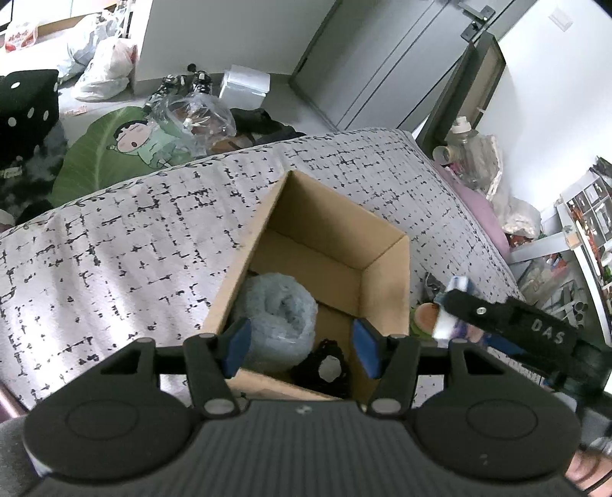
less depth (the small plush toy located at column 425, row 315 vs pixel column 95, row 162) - the small plush toy located at column 425, row 315
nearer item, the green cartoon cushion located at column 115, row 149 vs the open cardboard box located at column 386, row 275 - the open cardboard box
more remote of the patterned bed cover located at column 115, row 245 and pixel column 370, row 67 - pixel column 370, row 67
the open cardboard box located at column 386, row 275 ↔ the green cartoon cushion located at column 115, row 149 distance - 93.0 centimetres
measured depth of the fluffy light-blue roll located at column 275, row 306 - 22.5 centimetres
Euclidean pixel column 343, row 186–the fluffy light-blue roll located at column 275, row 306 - 26.7 centimetres
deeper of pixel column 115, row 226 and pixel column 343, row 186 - pixel column 343, row 186
